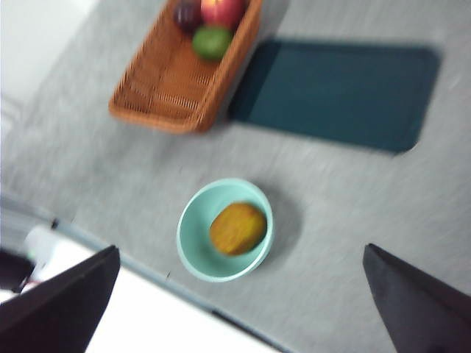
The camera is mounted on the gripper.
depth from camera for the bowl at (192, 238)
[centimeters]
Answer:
41.3 centimeters.
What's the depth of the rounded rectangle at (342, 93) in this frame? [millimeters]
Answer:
449 millimeters.
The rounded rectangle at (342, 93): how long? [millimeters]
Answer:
262 millimeters.
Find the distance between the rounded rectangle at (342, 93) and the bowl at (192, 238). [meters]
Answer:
0.277 meters.
